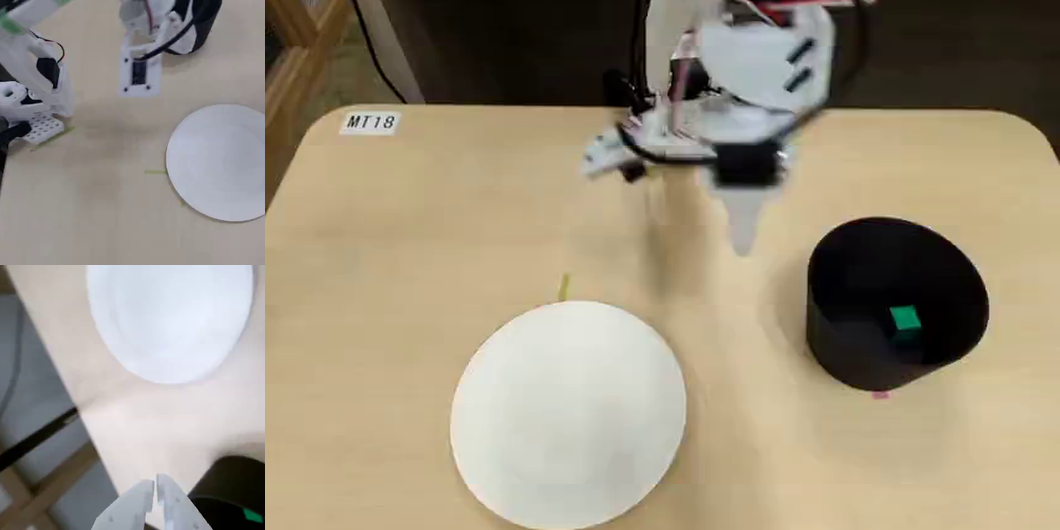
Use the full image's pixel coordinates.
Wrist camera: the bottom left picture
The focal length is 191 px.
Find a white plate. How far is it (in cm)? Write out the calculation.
Location: (169, 315)
Edge pixels: (95, 324), (245, 324)
Size in pixels = 245 - 95 = 150 px
True size ≈ 16.1 cm
Depth = focal length · true size / size in pixels = 191 · 16.1 / 150 = 20.5 cm
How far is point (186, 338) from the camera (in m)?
0.199
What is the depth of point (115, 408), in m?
0.321
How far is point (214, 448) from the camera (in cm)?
24.7
